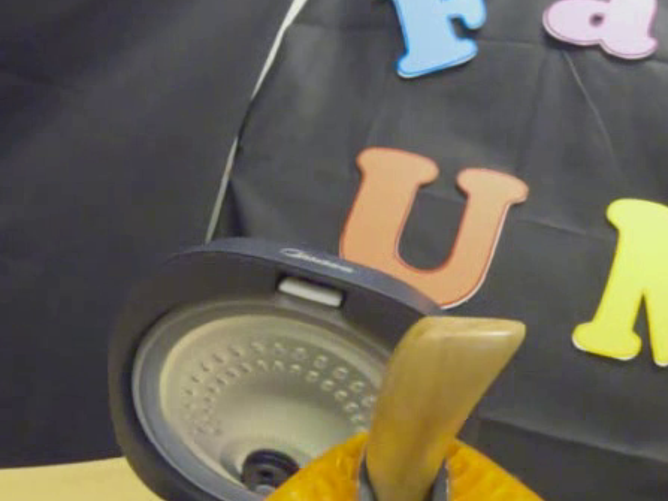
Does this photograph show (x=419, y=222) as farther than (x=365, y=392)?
Yes

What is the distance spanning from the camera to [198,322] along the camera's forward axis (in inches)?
10.00

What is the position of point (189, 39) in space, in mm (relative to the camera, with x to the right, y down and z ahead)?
(-376, -586, 1048)

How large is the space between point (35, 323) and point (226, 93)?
2.581ft

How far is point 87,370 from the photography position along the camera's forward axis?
1118mm

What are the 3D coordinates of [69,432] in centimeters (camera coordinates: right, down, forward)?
(-74.9, 55.8, 108.9)

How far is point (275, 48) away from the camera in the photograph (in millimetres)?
1055

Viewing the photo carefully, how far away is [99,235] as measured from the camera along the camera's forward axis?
1.065 meters

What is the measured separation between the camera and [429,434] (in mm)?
111

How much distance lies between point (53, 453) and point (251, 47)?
132.0 cm

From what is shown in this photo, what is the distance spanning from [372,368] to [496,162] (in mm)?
713

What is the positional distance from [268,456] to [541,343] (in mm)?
592

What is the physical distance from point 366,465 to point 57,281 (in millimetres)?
1162

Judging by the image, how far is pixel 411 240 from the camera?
86.5 cm

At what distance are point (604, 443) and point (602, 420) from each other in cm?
4.4

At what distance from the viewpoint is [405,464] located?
0.112 meters

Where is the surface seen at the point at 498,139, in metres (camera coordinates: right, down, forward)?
(0.310, -0.242, 0.856)

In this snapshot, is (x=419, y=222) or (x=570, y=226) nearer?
(x=570, y=226)

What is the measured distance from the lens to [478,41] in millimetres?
904

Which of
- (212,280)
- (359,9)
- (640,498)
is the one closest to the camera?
(212,280)

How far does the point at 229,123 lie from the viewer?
3.360ft

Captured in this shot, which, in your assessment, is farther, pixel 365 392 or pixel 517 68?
pixel 517 68

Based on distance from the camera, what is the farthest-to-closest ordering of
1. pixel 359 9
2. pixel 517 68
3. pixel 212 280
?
pixel 359 9
pixel 517 68
pixel 212 280
